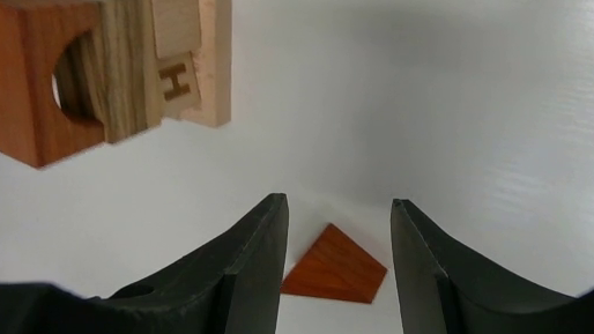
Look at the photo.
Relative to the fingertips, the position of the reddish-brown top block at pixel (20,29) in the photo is higher.
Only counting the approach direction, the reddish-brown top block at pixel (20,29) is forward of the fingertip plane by 4.2 centimeters.
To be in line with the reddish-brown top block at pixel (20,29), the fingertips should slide 10.1 centimeters to the left.
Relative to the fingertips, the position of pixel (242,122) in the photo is higher.
